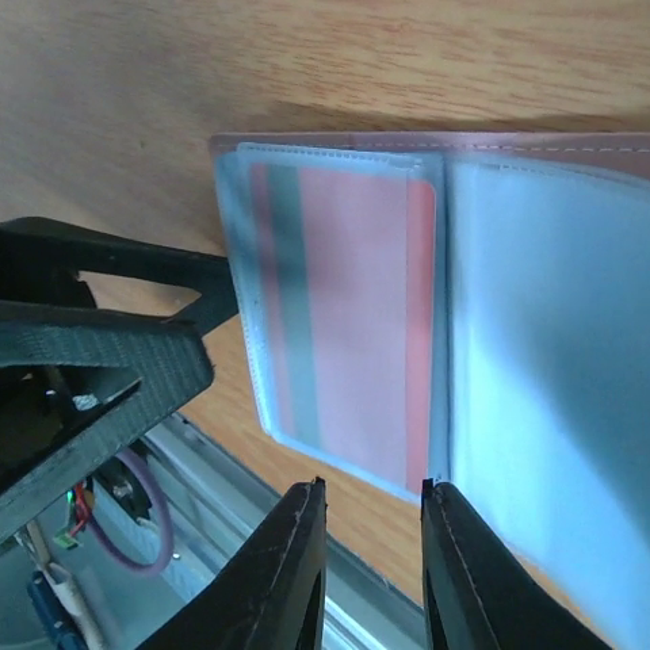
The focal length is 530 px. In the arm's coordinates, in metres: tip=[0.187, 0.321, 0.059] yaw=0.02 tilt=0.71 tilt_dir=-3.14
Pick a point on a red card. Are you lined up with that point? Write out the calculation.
Red card: pixel (347, 312)
Spot straight below the gripper: (490, 408)
Gap right in the picture: about -0.038 m
Gap up in the picture: about 0.016 m
Picture right, in the arm's axes = (cos(yaw), sin(yaw)) = (cos(0.02), sin(0.02)) = (1.000, 0.020)
Picture up, in the arm's axes = (-sin(yaw), cos(yaw)) = (-0.020, 1.000)
Move = gap right * picture right + gap up * picture up = -0.038 * (1.000, 0.020) + 0.016 * (-0.020, 1.000) = (-0.038, 0.015) m
Target = tip + move = (0.187, 0.321) + (-0.038, 0.015) = (0.149, 0.336) m
Distance to move = sqrt((-0.038)^2 + 0.015^2) = 0.041 m
Lined up (within 0.02 m)? 0.041 >= 0.02, so no
